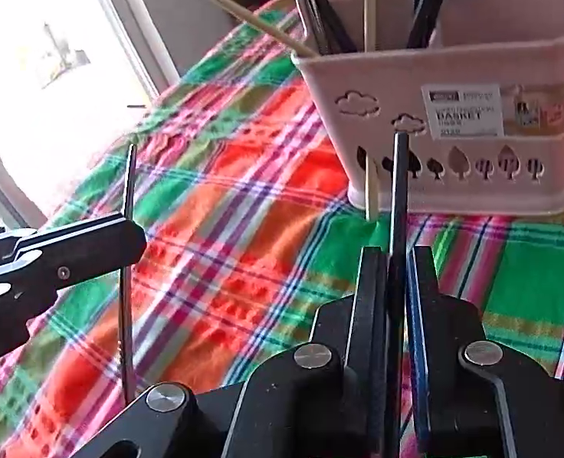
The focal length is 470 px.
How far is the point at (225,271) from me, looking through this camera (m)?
0.309
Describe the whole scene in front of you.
Your black gripper is holding a thin dark stick upright over a surface covered with a colorful plaid cloth in red, orange, green and white. Another black gripper at the left holds a similar thin stick. At the upper right is a pale pink plastic basket with a label and cutout shapes, holding several dark and light wooden sticks.
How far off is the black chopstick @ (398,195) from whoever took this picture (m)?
0.139
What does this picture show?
Two black grippers each hold a thin dark stick above a bright plaid cloth, near a pale pink basket with more sticks in it.
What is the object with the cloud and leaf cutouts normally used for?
Holding or storing small items.
